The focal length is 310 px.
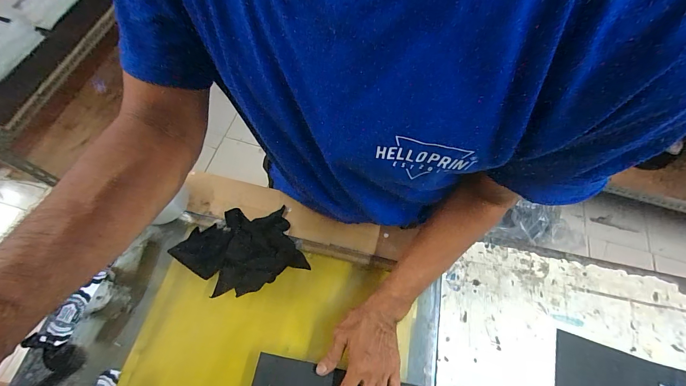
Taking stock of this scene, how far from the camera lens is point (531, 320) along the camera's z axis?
1.647ft

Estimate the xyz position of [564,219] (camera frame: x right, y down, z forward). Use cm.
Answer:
(93.4, 11.0, 130.0)

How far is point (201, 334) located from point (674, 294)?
80.1 cm

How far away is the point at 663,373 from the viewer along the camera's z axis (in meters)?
0.473

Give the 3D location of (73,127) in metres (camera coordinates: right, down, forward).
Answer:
(-1.165, -0.281, 1.330)

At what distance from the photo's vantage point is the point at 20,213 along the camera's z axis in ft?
5.759

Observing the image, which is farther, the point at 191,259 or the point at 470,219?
the point at 191,259

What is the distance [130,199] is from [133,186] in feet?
0.040

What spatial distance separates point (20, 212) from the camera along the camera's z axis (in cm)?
175.3

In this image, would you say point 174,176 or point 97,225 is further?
point 174,176

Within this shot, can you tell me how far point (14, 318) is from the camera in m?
0.174

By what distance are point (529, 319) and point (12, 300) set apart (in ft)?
1.998

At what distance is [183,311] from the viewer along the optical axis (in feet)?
1.652

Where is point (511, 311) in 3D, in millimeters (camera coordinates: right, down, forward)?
(275, 193, 503)

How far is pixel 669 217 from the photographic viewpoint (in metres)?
1.423

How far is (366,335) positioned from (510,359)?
0.235 meters

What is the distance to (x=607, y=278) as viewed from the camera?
537 millimetres

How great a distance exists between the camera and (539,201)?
268 mm

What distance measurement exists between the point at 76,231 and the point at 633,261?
191.3 centimetres

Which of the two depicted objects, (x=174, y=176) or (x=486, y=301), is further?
(x=486, y=301)

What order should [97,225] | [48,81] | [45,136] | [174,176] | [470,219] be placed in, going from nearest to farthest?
[97,225] < [174,176] < [470,219] < [48,81] < [45,136]

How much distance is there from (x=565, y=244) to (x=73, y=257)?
153.8cm

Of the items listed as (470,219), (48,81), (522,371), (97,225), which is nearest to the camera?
(97,225)
